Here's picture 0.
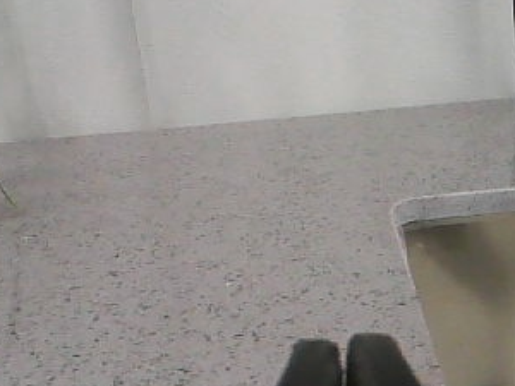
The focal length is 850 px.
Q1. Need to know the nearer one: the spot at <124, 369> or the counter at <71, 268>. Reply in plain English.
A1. The spot at <124, 369> is closer to the camera.

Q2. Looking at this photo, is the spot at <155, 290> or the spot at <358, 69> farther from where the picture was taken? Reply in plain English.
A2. The spot at <358, 69>.

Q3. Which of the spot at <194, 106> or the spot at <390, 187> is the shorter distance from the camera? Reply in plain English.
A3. It's the spot at <390, 187>.

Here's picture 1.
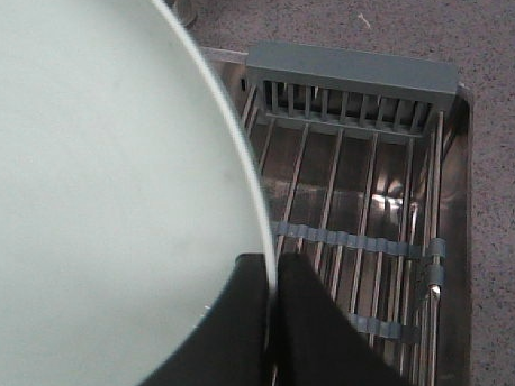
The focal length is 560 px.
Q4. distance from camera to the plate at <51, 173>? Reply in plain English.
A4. Depth: 0.156 metres.

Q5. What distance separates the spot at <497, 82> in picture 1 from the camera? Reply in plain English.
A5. That's 0.467 metres.

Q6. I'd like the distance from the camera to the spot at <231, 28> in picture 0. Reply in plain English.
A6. It's roughly 0.600 metres from the lens.

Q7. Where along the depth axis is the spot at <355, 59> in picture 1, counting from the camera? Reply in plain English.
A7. Close to 0.489 metres.

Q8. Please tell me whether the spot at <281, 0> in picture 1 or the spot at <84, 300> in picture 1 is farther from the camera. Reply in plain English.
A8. The spot at <281, 0> in picture 1 is further.

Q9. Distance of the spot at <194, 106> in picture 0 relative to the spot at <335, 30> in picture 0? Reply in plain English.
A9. Looks like 0.116 metres.

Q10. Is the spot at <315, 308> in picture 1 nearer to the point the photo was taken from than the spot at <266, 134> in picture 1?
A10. Yes

